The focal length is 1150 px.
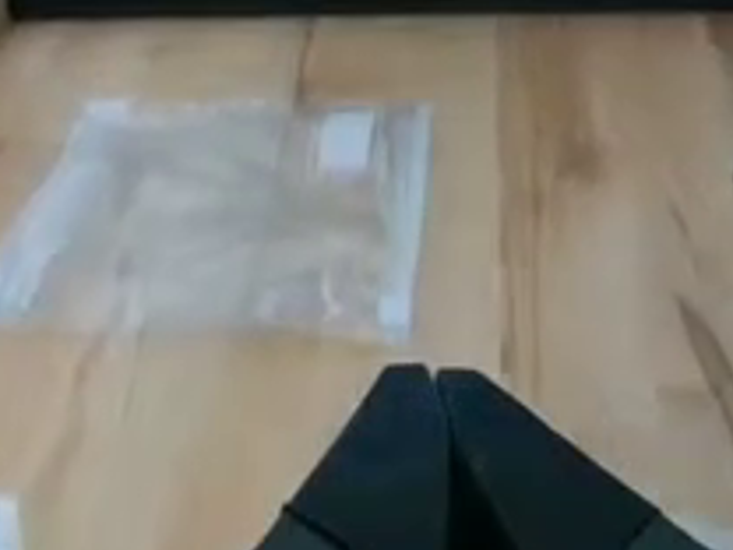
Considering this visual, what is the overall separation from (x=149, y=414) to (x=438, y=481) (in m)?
0.273

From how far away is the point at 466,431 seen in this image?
0.090 metres

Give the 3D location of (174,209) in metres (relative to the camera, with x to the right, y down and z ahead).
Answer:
(-0.074, -0.025, 0.435)

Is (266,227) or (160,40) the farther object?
(160,40)

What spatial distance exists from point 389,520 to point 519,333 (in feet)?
0.974

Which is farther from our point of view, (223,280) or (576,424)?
(223,280)

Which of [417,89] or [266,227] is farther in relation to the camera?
[417,89]

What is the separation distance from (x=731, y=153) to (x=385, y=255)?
5.86 inches

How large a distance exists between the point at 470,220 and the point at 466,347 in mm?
72

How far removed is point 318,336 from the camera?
0.369 metres

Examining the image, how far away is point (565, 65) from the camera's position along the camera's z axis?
1.702ft

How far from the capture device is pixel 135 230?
425 millimetres

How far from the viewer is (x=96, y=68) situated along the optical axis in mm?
539

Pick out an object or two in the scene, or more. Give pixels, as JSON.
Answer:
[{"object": "empty clear bag", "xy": [216, 216]}]

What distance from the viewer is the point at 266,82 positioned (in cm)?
51.7

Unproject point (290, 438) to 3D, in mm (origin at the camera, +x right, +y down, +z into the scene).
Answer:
(-22, 47, 332)

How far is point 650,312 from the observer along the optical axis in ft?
1.223

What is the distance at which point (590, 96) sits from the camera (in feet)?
1.617
